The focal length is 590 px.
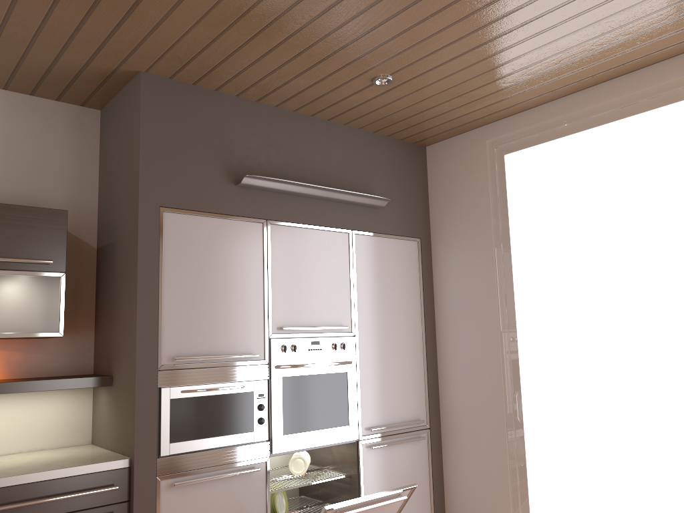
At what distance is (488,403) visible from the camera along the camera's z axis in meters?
3.56

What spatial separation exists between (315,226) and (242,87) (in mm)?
858

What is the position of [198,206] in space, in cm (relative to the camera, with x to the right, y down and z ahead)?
(-71, -25, 294)

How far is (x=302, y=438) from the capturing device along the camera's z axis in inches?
124

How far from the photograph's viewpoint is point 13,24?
2.40 metres

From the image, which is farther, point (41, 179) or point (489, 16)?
point (41, 179)

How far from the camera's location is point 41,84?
2.95 meters

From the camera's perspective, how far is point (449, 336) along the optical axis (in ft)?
12.6

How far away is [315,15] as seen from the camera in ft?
7.88

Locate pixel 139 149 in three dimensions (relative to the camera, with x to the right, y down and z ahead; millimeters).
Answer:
(-953, -501, 2785)

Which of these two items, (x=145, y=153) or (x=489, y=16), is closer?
(x=489, y=16)

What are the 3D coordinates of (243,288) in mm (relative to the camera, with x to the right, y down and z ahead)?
(-508, 167, 3052)

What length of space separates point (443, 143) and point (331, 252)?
117 cm

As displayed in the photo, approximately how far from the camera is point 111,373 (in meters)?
2.88

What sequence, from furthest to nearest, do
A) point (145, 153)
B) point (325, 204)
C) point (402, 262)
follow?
point (402, 262), point (325, 204), point (145, 153)

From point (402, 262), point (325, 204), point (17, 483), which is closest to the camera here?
point (17, 483)

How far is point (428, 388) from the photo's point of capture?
3.81m

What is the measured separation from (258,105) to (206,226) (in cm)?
77

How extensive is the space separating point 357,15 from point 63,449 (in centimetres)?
244

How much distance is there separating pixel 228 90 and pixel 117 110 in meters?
0.58

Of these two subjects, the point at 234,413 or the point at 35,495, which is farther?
the point at 234,413

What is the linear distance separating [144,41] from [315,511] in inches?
104

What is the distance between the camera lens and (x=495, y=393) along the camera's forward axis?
353cm
